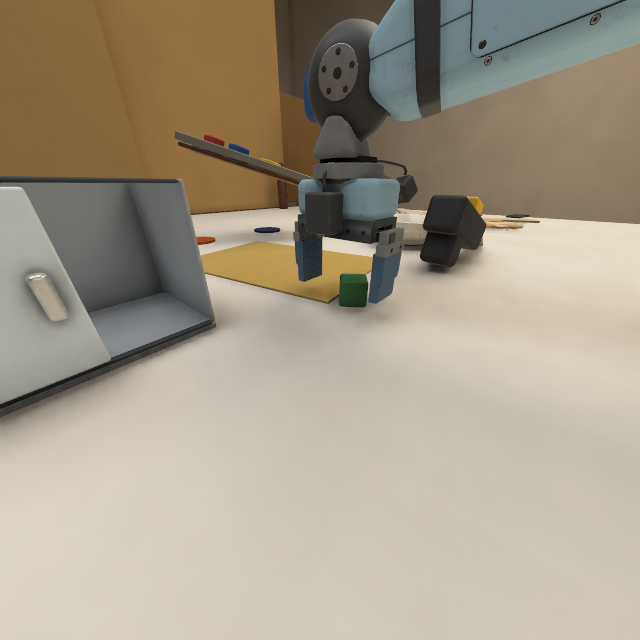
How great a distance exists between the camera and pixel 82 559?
0.326ft

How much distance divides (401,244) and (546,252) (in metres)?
0.535

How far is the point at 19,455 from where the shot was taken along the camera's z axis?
0.137 m

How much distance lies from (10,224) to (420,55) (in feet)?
0.887

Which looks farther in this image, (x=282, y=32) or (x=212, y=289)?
(x=282, y=32)

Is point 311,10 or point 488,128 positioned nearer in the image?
point 488,128

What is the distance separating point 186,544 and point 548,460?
7.36 inches

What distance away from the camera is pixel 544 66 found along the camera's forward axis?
16.5 cm

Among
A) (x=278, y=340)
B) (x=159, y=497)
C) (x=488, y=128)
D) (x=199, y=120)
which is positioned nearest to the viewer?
(x=159, y=497)

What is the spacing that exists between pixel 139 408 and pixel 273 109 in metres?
1.734

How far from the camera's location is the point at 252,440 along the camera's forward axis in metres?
0.146

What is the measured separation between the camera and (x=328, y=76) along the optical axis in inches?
7.42

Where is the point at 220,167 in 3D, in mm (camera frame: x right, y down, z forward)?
(-510, -782, 1255)

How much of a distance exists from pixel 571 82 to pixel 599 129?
0.364 metres

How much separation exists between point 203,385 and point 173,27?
1509 millimetres

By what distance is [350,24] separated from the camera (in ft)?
0.586

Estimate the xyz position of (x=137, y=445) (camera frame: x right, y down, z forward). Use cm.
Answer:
(-10.6, 7.3, 14.3)

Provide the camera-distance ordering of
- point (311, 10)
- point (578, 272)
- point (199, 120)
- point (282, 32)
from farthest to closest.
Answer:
point (282, 32) → point (311, 10) → point (199, 120) → point (578, 272)

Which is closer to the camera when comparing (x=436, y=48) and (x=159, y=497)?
(x=159, y=497)

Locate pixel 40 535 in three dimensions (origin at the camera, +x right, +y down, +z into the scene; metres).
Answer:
(-0.121, 0.093, 0.106)

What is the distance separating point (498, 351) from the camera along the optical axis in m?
0.225

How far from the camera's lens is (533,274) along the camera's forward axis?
1.373 ft

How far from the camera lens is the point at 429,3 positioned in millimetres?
153
